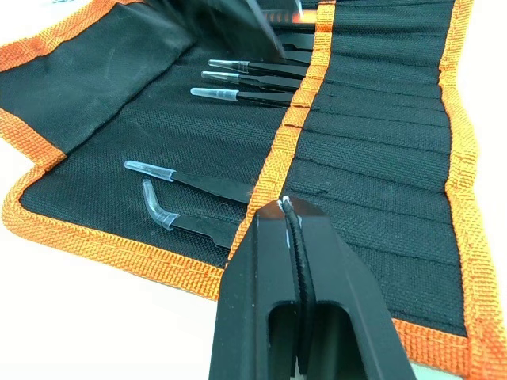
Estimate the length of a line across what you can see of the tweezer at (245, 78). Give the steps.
Real size ≈ 5.1 cm
Opposite edges: (201, 73), (298, 86)
Size in the image = √((298 − 201)² + (86 − 73)²) = 98 px
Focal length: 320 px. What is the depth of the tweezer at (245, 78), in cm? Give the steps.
Depth = focal length × real size ÷ size in the image = 320 × 5.1 ÷ 98 = 16.7 cm
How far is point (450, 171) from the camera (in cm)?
11.2
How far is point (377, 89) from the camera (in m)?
0.15
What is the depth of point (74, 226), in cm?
10.9
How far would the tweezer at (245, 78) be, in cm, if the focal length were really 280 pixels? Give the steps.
Depth = focal length × real size ÷ size in the image = 280 × 5.1 ÷ 98 = 14.6 cm
